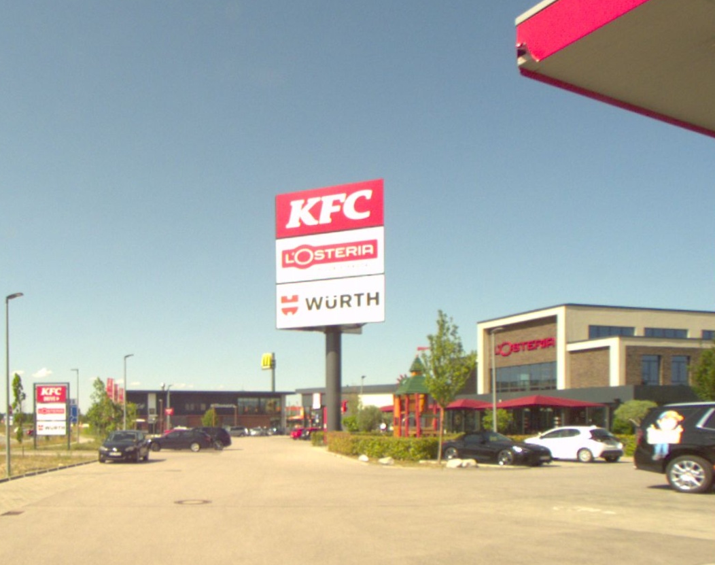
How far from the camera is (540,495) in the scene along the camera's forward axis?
14853 mm

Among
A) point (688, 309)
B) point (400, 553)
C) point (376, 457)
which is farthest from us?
point (688, 309)

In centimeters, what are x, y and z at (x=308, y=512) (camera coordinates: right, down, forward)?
(-84, 417, 1116)

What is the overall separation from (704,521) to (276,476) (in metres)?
11.3

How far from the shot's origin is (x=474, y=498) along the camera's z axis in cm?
1377

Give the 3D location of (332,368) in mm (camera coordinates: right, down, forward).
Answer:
(-2096, 6519, 49135)

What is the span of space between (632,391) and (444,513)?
2853 cm

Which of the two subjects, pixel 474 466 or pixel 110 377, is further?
pixel 110 377

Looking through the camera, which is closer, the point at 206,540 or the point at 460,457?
the point at 206,540

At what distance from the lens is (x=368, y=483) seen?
17005 mm

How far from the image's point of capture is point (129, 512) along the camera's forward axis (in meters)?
10.7

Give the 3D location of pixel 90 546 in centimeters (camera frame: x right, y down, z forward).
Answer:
(-349, 343, 728)

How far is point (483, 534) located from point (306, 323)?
40058 millimetres

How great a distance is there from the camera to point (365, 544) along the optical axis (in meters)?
7.99

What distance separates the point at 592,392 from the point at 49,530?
3492 centimetres

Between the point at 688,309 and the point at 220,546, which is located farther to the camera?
the point at 688,309

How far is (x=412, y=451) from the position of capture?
27542 mm

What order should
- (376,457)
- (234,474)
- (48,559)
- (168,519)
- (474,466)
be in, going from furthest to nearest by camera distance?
(376,457), (474,466), (234,474), (168,519), (48,559)

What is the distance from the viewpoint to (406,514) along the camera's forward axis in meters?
11.0

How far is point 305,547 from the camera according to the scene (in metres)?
7.70

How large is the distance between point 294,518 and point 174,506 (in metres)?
2.97

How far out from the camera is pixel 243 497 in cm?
1330

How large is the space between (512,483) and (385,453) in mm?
11736
